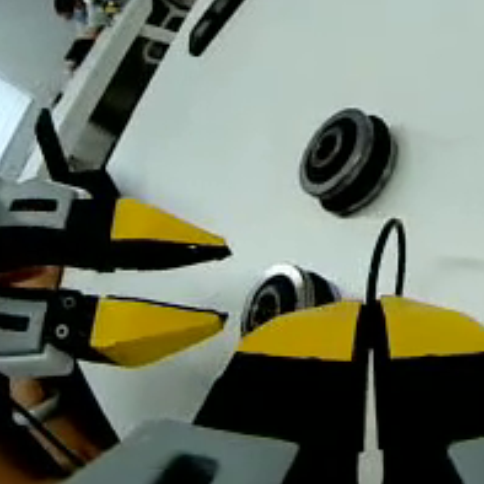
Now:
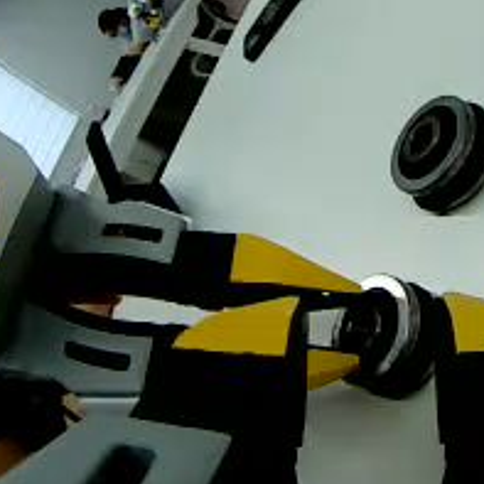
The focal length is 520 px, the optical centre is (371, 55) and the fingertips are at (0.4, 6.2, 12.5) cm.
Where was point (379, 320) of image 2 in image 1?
[278, 304]
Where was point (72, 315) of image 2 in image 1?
out of view
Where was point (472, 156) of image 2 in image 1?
[369, 165]
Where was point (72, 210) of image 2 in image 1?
out of view
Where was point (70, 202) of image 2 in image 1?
out of view
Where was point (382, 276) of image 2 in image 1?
[284, 264]
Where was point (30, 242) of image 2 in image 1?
out of view
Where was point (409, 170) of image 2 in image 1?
[314, 175]
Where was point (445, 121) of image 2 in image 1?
[347, 133]
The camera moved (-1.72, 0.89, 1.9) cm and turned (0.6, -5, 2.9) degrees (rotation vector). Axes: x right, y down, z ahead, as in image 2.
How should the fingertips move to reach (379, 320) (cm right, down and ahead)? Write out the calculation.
Same point in image 1: (278, 304)
Lens distortion: too large to triangulate
Depth ≈ 15.5 cm
Right of the camera ≈ 0.3 cm
Down from the camera ≈ 8.7 cm
From the fingertips = (right, down, depth) - fingertips = (0.3, 8.7, 15.5) - (0.4, 6.2, 12.5) = (-0.1, 2.5, 3.0) cm
If I closed now, would that point be between the fingertips? no
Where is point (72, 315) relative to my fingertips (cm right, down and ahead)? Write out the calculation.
Same point in image 1: out of view, so can't triangulate
Depth ≈ 13.8 cm
Right of the camera ≈ -10.0 cm
Down from the camera ≈ 8.7 cm
From the fingertips = (right, down, depth) - fingertips = (-10.0, 8.7, 13.8) - (0.4, 6.2, 12.5) = (-10.4, 2.5, 1.3) cm
If I closed now, would that point be between the fingertips? no
